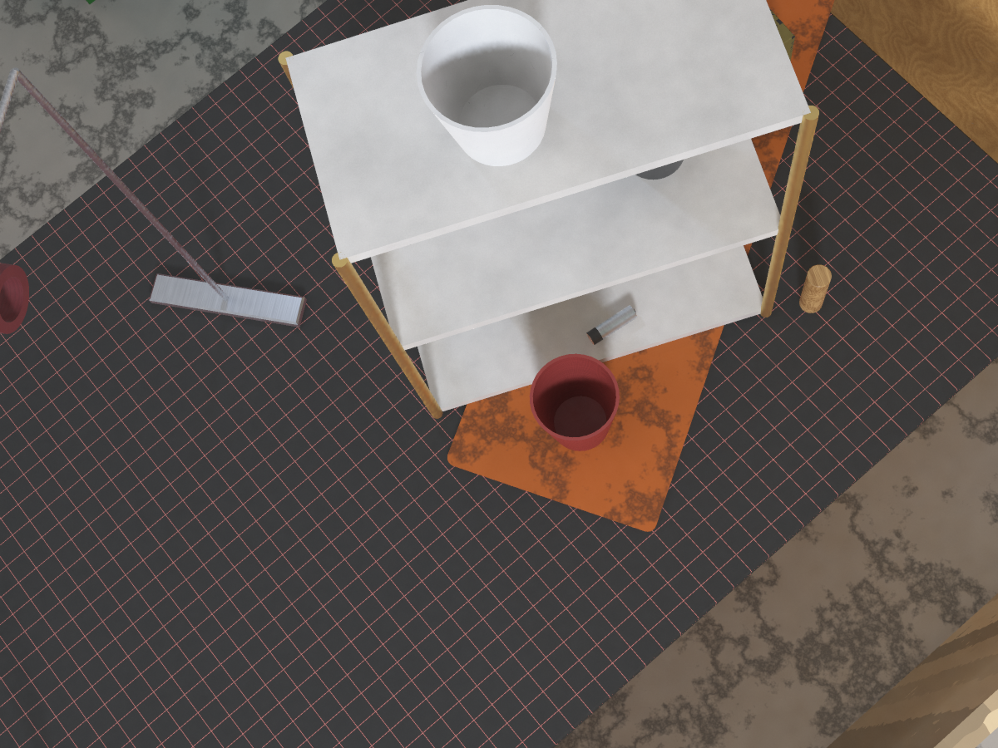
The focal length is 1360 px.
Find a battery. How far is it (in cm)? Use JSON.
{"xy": [611, 325], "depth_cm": 130.0}
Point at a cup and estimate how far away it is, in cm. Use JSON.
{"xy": [575, 401], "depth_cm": 130.5}
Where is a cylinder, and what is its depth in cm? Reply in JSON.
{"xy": [815, 288], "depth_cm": 124.4}
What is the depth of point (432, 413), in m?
1.301
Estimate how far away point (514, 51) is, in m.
0.905
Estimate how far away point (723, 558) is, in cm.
125.4
